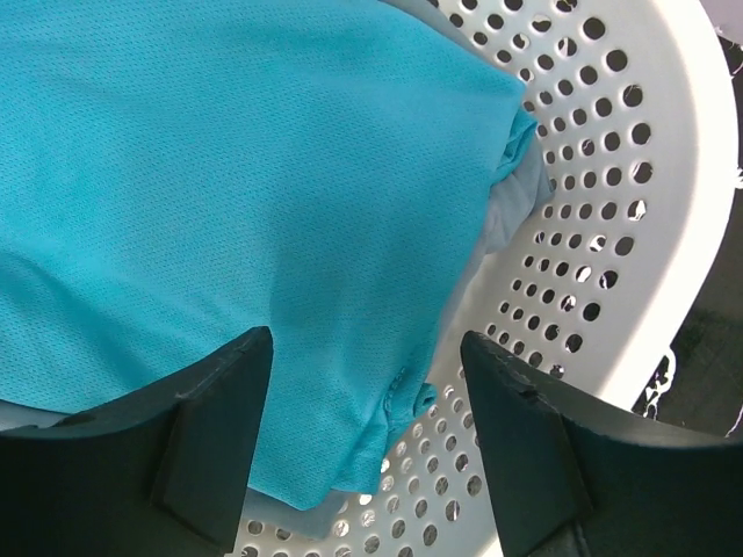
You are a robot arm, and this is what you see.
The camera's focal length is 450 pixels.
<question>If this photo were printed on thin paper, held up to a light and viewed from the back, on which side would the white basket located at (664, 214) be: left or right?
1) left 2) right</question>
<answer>1)</answer>
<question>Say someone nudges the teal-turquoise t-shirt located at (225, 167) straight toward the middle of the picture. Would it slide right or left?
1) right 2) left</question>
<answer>1)</answer>
